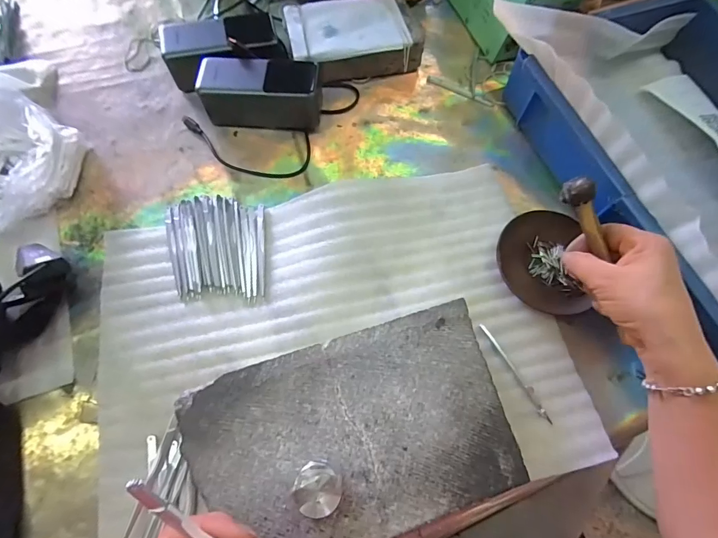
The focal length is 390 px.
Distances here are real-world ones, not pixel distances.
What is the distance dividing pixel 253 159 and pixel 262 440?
1.017 feet

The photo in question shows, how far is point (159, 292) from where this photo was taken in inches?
15.39

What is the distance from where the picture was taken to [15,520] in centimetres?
32.0

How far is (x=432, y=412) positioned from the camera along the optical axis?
30.3 cm

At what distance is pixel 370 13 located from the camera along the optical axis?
49.4 centimetres

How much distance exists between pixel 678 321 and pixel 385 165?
31.6 cm

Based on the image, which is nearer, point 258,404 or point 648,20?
point 258,404

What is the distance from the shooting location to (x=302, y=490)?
0.26 metres

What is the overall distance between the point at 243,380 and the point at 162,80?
1.334ft

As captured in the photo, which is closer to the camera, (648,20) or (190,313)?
(190,313)

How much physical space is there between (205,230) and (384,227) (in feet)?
0.61

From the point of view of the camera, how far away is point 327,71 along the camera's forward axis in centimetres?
48.3

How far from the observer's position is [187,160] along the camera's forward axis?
457 millimetres

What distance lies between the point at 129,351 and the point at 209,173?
0.680ft

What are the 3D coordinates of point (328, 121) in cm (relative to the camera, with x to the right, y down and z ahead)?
(-3.7, -18.0, 48.4)

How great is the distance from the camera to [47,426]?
345 millimetres

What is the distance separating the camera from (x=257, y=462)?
0.942 feet

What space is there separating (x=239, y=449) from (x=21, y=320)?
0.814ft

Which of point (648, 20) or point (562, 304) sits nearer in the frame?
point (562, 304)

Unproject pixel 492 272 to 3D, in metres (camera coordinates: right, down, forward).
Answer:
(0.141, 0.004, 0.405)

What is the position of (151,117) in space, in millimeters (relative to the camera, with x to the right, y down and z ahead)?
(-247, -180, 479)

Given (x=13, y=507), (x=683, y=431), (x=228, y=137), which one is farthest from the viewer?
(x=228, y=137)

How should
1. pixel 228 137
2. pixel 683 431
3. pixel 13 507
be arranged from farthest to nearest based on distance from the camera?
pixel 228 137
pixel 13 507
pixel 683 431
